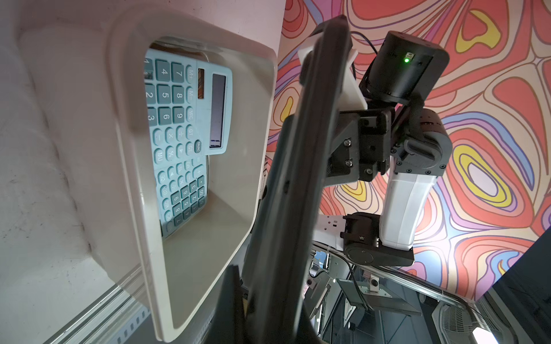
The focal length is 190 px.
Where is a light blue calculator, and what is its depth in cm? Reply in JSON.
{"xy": [188, 85], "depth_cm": 22.6}
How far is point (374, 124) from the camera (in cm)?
20.0
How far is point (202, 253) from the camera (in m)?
0.301
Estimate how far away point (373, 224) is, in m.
0.432
